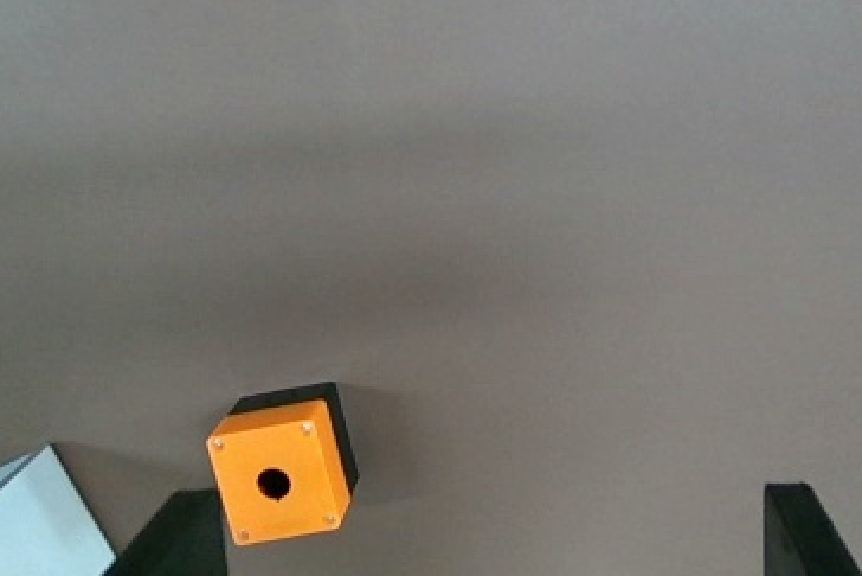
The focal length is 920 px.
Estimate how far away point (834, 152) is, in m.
0.62
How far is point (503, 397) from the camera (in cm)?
65.5
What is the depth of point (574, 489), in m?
0.67
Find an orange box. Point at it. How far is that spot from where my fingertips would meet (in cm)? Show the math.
Where the fingertips would meet: pixel (494, 499), depth ≈ 16.4 cm
Orange box: pixel (282, 456), depth ≈ 59.9 cm
Forward = object depth - fingertip depth = 59.9 - 16.4 = 43.5 cm
Right of the fingertips ≈ -16.7 cm
Down from the fingertips ≈ 13.1 cm
Straight-line distance = sqrt(forward^2 + right^2 + down^2) = sqrt(43.5^2 + (-16.7)^2 + 13.1^2) = 48.4 cm
